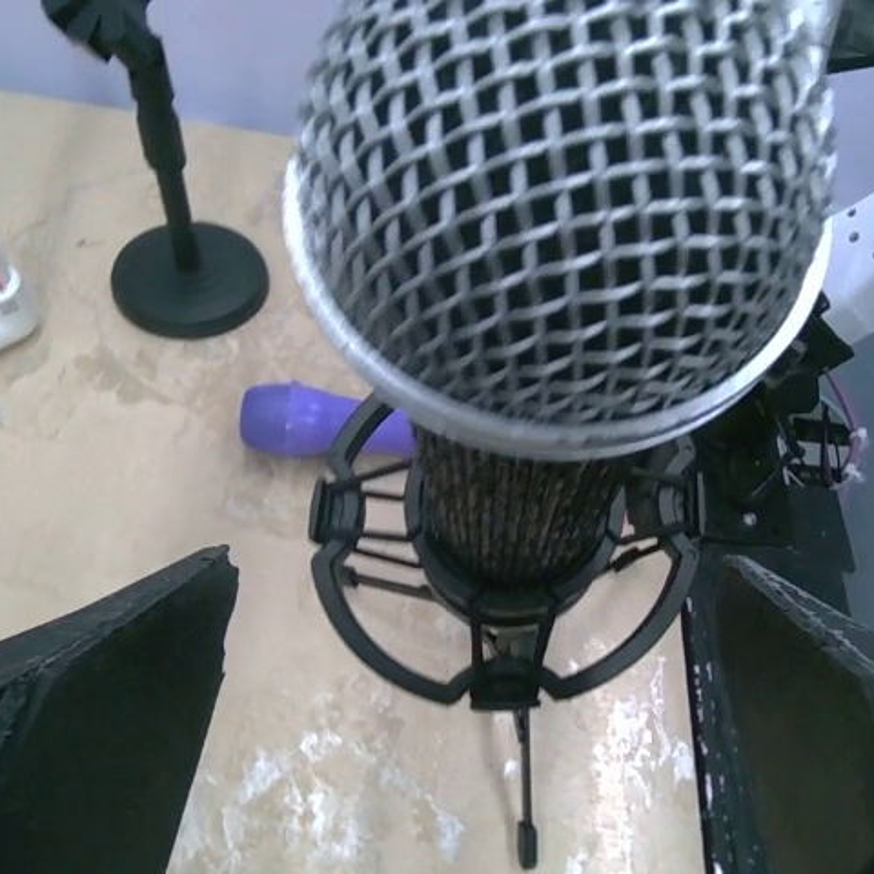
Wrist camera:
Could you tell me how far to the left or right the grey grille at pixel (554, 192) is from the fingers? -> 1 cm to the right
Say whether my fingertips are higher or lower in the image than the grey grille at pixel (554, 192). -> lower
